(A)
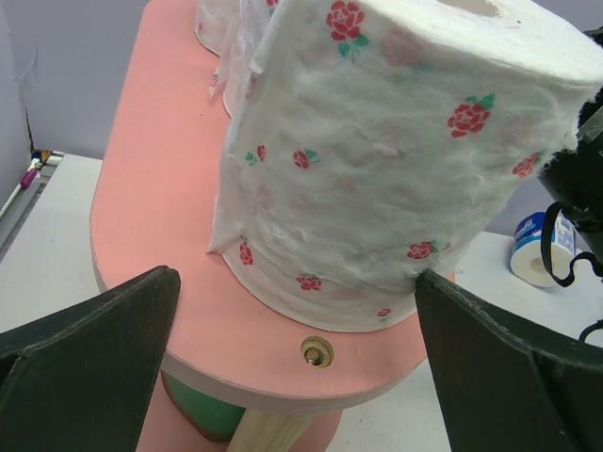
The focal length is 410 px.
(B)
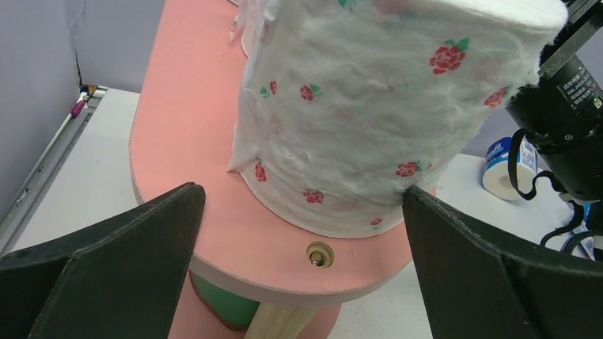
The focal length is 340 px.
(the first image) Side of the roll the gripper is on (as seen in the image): left
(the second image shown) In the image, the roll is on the right.
